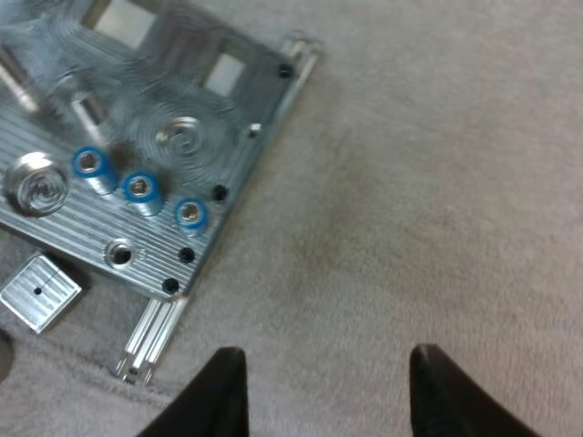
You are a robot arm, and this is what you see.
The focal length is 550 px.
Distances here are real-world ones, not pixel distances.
Q: Can you estimate how far the spot at pixel <15, 277> is from the spot at pixel <230, 368>?
A: 317 mm
Q: nearer the camera? the spot at pixel <254, 358> or the spot at pixel <28, 212>
A: the spot at pixel <28, 212>
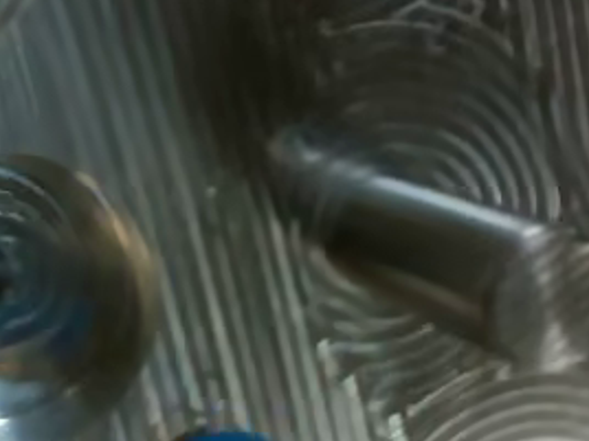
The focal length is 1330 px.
Q: Can you estimate how far the spot at pixel <247, 295> is from the spot at pixel <418, 18>?
A: 44 mm
